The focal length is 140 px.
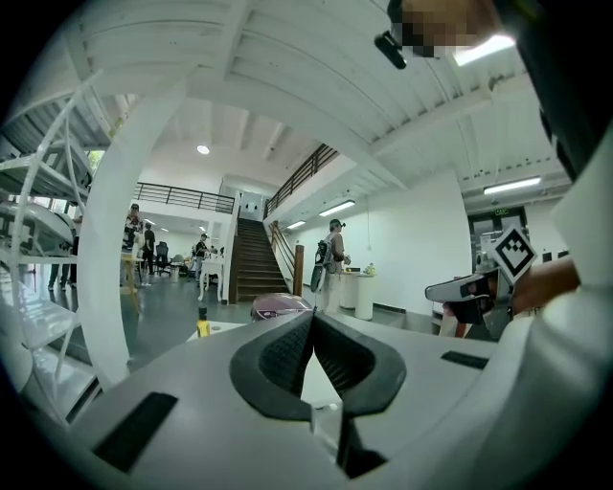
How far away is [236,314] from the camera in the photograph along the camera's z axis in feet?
6.53

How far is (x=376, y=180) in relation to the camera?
2641 mm

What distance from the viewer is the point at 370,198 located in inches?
125.37

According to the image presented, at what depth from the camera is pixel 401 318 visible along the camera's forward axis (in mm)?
2067

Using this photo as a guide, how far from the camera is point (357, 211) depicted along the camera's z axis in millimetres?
3485

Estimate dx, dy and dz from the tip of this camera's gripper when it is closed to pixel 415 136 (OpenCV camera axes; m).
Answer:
(1.268, -1.352, 1.174)

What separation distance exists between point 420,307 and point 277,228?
4411 mm

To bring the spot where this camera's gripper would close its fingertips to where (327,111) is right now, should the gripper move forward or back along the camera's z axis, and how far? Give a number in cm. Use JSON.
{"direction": "forward", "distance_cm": 122.0}

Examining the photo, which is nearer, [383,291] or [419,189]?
[419,189]

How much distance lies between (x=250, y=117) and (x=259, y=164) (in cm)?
258.3

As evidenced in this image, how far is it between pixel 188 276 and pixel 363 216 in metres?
6.09

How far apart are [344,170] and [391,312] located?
2.69m

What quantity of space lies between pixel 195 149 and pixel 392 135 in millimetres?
8030

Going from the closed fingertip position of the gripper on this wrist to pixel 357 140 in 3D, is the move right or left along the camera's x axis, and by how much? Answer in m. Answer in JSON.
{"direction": "right", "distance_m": 0.619}

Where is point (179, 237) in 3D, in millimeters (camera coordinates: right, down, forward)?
(-5726, -218, 5061)

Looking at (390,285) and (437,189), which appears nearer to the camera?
(437,189)

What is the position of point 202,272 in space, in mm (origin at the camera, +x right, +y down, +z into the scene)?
(-2022, 556, 2321)

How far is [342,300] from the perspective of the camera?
107.38 inches

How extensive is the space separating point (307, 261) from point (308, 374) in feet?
15.58

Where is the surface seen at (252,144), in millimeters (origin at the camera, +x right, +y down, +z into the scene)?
(-2714, -4602, 5752)

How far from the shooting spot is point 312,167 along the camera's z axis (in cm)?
339.3

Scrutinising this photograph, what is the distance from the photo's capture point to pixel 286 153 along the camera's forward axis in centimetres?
630.7

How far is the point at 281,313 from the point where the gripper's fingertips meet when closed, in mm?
445

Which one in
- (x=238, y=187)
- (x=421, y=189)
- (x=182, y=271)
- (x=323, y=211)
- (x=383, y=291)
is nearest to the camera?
(x=421, y=189)

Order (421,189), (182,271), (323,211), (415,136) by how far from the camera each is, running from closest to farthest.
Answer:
(415,136)
(421,189)
(323,211)
(182,271)

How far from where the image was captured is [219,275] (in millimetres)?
2456

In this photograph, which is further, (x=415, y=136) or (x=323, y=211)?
(x=323, y=211)
